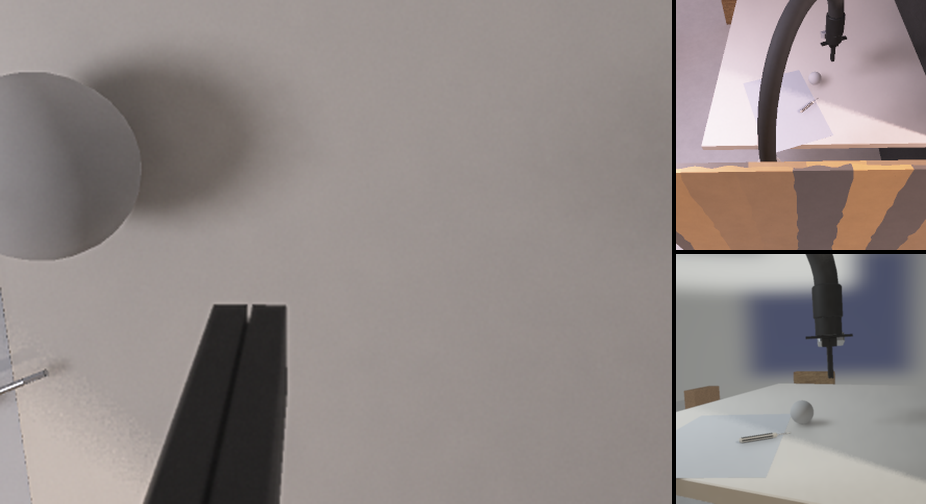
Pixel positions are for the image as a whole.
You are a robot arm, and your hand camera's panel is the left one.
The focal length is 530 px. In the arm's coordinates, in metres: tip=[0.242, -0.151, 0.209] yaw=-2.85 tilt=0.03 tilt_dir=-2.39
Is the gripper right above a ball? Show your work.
Ball: pixel (36, 166)
Where the gripper would land: (277, 177)
Gap right in the image ≈ -0.059 m
Gap up in the image ≈ 0.018 m
Image right, in the arm's axes = (cos(yaw), sin(yaw)) = (cos(-2.85), sin(-2.85)) = (-0.958, -0.287)
Image up, in the arm's axes = (-sin(yaw), cos(yaw)) = (0.287, -0.958)
Move = gap right · image right + gap up · image up = -0.059 · (-0.958, -0.287) + 0.018 · (0.287, -0.958) = (0.062, 0.000) m
Target = tip + move = (0.242, -0.151) + (0.062, 0.000) = (0.304, -0.151) m
Length of the move = √(0.062² + 0.000²) = 0.062 m
Lined up (within 0.02 m)? 0.062 ≥ 0.02, so no
